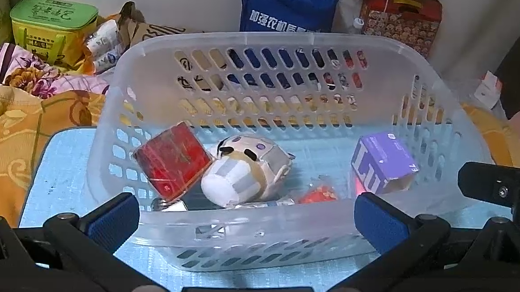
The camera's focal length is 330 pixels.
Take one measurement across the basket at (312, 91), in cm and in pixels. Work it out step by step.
True span ≈ 20.8 cm
Edge pixels: (285, 33), (289, 264)
Span in the image = √((289 - 285)² + (264 - 33)²) = 231 px
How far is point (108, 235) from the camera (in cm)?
10.9
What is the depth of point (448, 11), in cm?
93.1
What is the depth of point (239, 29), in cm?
92.2
